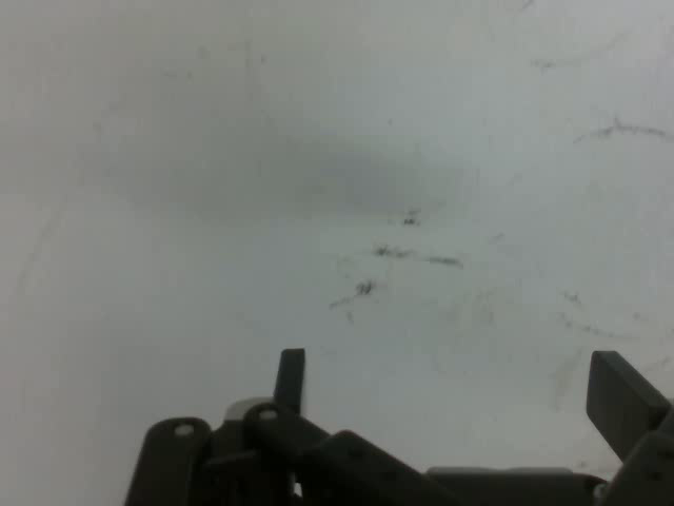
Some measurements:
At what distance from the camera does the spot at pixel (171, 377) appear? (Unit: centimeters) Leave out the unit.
35.9
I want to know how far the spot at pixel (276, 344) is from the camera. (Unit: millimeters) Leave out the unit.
352
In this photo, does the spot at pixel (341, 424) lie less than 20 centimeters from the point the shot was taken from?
no
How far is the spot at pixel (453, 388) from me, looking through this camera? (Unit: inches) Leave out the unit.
13.4
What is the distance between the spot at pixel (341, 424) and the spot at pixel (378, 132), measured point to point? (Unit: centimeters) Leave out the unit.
16.0
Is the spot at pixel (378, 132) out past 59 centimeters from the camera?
no
